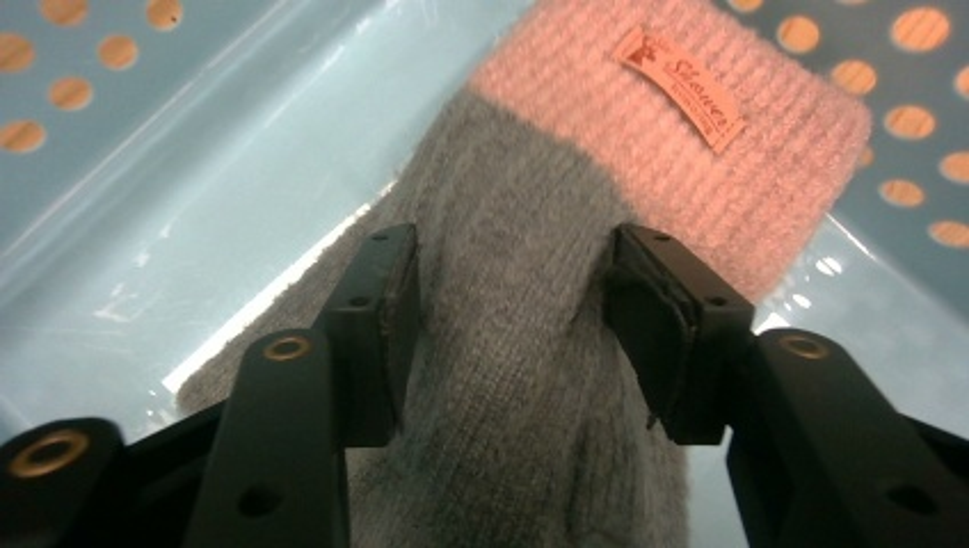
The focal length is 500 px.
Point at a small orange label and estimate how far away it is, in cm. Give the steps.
Position in the image: (647, 53)
Edges: (628, 33), (737, 134)
Apparent span = sqrt((737 - 628)^2 + (134 - 33)^2) = 149 px
Actual span: about 3.6 cm
Depth = focal length * actual span / apparent span = 500 * 3.6 / 149 = 12.1 cm
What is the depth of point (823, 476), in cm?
5.1
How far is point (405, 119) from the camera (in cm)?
14.8
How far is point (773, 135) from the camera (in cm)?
11.6
